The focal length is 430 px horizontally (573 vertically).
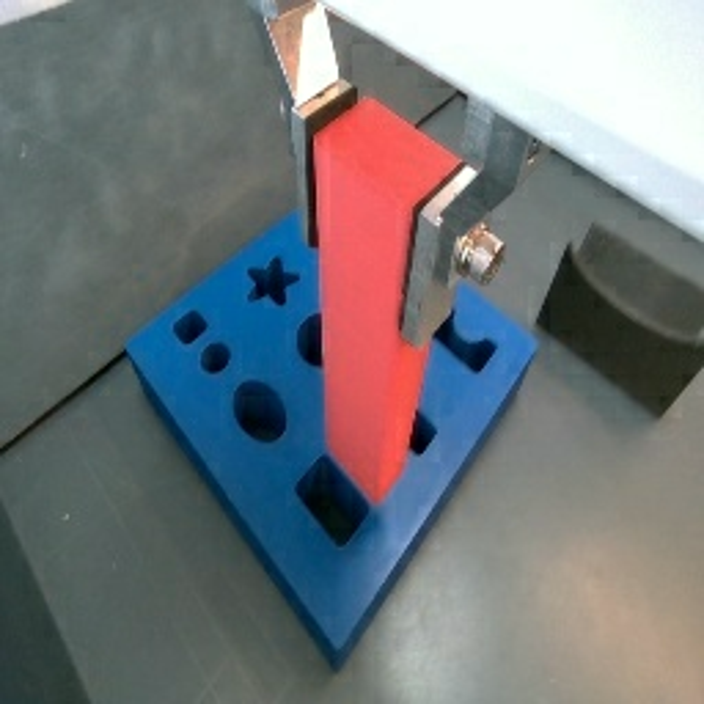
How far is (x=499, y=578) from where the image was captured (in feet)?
0.97

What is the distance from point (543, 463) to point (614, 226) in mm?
277

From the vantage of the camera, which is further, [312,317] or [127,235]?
[127,235]

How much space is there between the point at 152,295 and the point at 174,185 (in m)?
0.08

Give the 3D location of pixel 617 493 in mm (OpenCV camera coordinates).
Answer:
(211, 80, 329)

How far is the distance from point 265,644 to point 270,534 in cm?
6.0

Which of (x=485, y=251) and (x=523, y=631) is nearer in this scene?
(x=485, y=251)

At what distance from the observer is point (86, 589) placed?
287 mm

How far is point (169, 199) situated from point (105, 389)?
0.14m

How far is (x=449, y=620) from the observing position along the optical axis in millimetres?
283

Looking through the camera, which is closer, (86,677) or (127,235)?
(86,677)

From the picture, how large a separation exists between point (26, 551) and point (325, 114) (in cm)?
31.6

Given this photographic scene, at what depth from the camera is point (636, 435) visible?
1.164 ft

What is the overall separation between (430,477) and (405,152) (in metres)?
0.19

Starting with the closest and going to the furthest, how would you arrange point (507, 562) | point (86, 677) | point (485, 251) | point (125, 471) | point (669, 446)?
1. point (485, 251)
2. point (86, 677)
3. point (507, 562)
4. point (125, 471)
5. point (669, 446)

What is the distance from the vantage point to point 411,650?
0.896ft

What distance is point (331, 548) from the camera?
254 millimetres

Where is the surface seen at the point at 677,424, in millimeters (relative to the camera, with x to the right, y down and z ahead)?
(284, 44, 362)

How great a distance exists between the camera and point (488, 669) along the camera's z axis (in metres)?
0.27

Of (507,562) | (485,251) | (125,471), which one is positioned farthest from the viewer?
(125,471)

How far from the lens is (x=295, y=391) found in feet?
1.01

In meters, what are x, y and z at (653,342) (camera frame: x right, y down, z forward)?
(0.246, -0.008, 0.340)

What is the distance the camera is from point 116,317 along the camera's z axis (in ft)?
1.22
